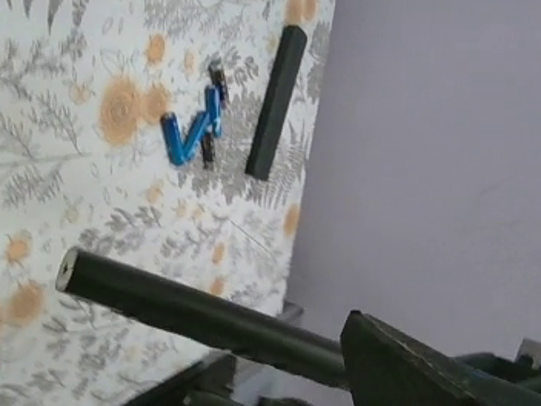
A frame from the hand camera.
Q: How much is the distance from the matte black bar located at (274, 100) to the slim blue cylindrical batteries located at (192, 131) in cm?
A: 14 cm
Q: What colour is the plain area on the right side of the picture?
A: It is a pale greyish purple.
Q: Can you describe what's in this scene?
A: A white surface with a grey and orange plant pattern holds a small cluster of blue and black cylinders that look like batteries, with a dark bar lying next to them. Dark gripper parts reach in from the bottom, including a long black rod-like piece. A plain pale purple area fills the right side.
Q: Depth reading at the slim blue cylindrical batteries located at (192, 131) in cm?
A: 48 cm
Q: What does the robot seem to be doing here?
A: It may be getting ready to pick up or sort the small items on the patterned surface, though the photo alone doesn't make the task certain.
